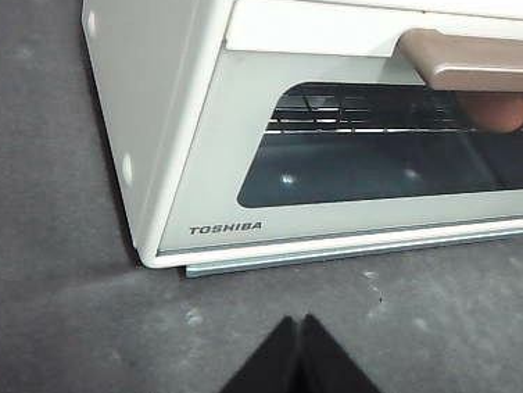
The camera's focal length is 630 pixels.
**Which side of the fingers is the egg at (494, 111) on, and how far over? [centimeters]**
9.9 centimeters to the right.

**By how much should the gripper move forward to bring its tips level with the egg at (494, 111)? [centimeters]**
About 21.1 centimeters.

